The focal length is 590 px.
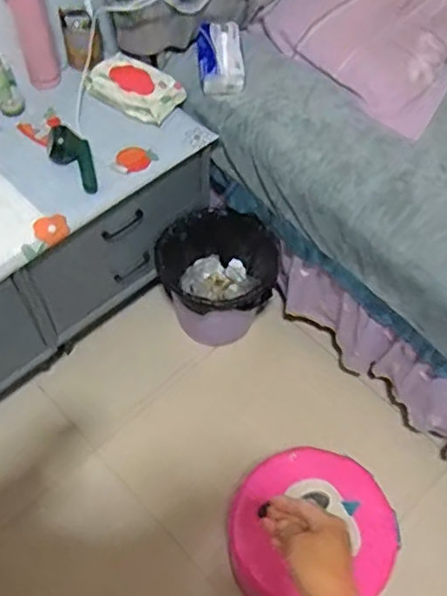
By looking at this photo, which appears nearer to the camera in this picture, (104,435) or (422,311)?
(422,311)

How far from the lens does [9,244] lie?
1130 millimetres

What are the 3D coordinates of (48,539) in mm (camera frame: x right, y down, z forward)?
(-402, 552, 1311)

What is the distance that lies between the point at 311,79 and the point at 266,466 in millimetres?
842

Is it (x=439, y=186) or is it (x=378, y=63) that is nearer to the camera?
(x=439, y=186)

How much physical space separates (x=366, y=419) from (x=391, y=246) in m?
0.532

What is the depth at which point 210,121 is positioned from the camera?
1.309m

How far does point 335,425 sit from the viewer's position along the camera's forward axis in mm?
1486

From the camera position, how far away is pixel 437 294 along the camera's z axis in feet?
3.553

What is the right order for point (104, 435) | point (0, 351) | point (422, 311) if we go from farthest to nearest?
1. point (104, 435)
2. point (0, 351)
3. point (422, 311)

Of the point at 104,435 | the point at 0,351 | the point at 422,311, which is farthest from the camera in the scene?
the point at 104,435

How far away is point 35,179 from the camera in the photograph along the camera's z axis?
1218 mm

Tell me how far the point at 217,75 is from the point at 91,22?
11.93 inches

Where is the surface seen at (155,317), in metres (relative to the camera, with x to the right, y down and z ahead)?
(-0.184, 0.053, 1.594)

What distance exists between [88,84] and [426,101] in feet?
2.404

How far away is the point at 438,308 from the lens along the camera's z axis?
1086mm

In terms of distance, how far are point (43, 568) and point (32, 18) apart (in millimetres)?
1195

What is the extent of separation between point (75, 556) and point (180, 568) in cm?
24.3

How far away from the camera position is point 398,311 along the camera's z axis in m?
1.154

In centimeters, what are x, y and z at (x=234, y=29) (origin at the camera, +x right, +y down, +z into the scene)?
(2.4, -58.6, 132.6)

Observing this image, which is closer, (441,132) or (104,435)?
(441,132)

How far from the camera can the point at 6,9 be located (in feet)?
4.022

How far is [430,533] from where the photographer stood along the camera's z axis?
137.8 centimetres
